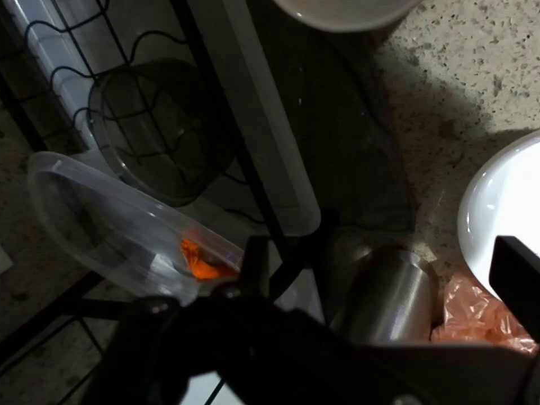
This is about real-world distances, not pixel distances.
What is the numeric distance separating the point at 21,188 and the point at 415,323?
14.77 inches

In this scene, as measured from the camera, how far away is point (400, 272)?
13.70 inches

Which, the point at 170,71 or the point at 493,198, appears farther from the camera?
the point at 170,71

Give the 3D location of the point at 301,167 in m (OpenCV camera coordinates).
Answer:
(0.024, -0.027, 0.312)

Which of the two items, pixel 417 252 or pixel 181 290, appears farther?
pixel 181 290

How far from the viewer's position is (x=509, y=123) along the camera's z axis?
10.59 inches

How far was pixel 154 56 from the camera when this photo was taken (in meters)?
0.311

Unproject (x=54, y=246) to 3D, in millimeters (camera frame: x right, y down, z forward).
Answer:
(-213, 44, 429)

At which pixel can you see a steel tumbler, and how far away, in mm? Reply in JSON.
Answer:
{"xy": [396, 301], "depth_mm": 327}

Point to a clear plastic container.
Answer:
[148,206]

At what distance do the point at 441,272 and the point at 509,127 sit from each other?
0.144 meters

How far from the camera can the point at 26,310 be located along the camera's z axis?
1.335 ft

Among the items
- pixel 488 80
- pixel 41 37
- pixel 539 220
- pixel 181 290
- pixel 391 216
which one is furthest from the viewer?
pixel 181 290

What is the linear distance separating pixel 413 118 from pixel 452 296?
148 millimetres

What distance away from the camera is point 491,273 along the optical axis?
153 millimetres

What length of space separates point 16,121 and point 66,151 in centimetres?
4.7

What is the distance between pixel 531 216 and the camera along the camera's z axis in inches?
11.26

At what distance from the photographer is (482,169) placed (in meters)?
0.232

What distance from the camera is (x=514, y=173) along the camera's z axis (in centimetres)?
27.8
